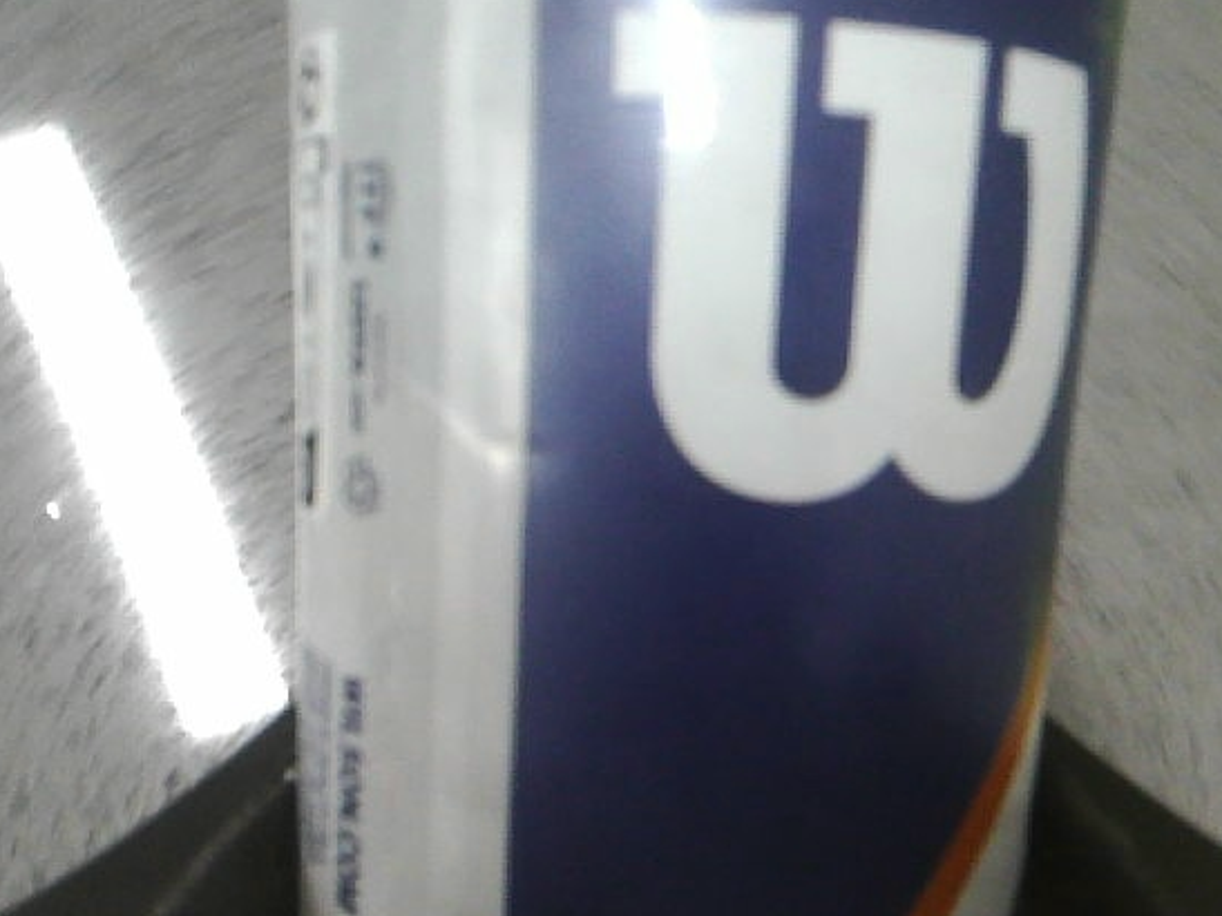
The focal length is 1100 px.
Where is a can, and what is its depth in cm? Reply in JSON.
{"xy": [704, 512], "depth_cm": 6.6}
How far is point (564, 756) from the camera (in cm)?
6.6
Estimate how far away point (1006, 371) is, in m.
0.074
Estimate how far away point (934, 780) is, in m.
0.075
